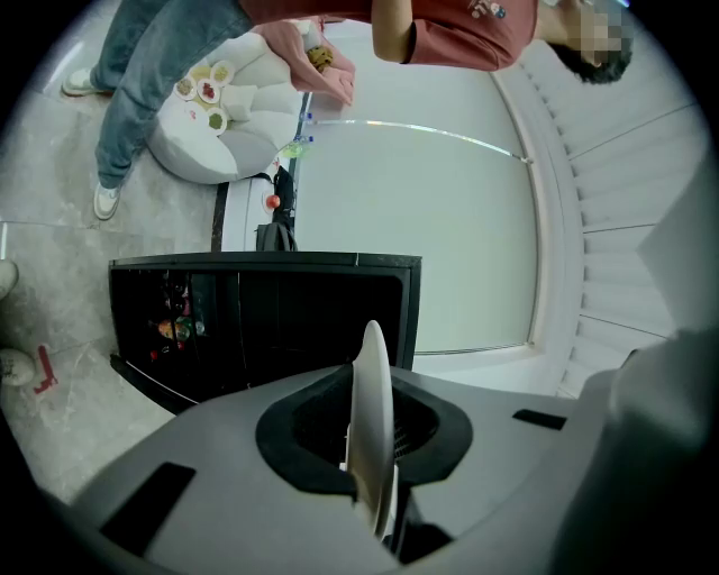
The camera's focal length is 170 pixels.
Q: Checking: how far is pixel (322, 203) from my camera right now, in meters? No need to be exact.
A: 1.02m
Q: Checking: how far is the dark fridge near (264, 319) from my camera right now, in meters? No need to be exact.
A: 0.54m
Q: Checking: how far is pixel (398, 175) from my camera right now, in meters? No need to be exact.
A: 1.00m
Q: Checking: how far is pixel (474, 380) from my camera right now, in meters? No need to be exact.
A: 0.93m
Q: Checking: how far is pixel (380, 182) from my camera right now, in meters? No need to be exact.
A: 1.01m
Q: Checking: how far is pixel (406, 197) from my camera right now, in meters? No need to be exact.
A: 1.02m
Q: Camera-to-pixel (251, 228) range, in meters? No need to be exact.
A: 0.82m
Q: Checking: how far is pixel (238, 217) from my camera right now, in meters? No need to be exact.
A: 0.81m
